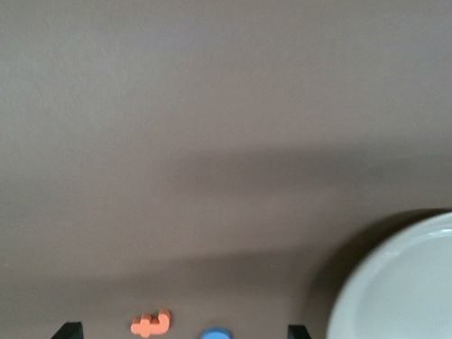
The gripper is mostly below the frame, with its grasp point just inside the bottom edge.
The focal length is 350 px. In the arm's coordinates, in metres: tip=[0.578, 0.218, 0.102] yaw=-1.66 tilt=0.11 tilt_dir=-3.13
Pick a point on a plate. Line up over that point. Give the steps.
Plate: pixel (414, 317)
Where the gripper would land: (194, 255)
Gap right in the picture: about 0.173 m
Gap up in the picture: about -0.054 m
Picture right, in the arm's axes = (cos(yaw), sin(yaw)) = (cos(-1.66), sin(-1.66)) = (-0.089, -0.996)
Picture up, in the arm's axes = (-sin(yaw), cos(yaw)) = (0.996, -0.089)
Move = gap right * picture right + gap up * picture up = 0.173 * (-0.089, -0.996) + (-0.054) * (0.996, -0.089) = (-0.069, -0.168) m
Target = tip + move = (0.578, 0.218) + (-0.069, -0.168) = (0.509, 0.050) m
Length of the move = sqrt((-0.069)^2 + (-0.168)^2) = 0.182 m
Already lined up (within 0.02 m)? 0.182 >= 0.02, so no
